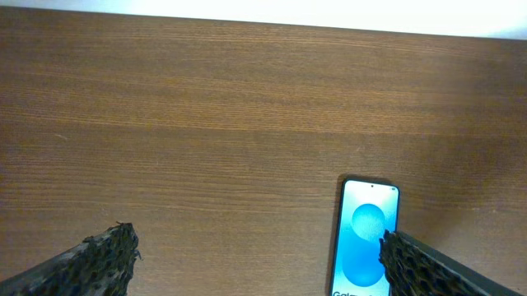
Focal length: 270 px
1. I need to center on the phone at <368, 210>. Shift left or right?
That's right.
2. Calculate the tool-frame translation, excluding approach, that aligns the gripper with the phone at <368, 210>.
The gripper should go 13.5cm right and 15.2cm down.
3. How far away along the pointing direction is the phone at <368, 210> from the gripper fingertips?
20.3cm.
